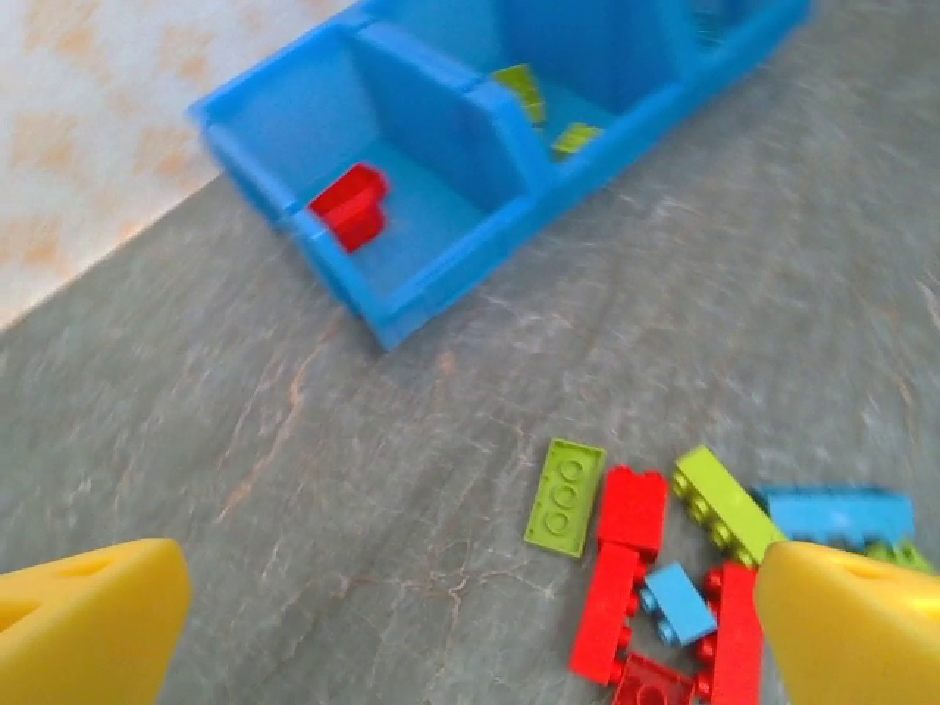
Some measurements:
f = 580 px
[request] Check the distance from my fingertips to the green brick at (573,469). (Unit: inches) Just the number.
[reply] 10
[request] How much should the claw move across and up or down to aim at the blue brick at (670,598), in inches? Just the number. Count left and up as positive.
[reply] -4, -6
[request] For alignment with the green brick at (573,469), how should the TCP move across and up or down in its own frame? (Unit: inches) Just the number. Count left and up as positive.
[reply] -2, -5
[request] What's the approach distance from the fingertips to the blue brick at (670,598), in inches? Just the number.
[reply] 5
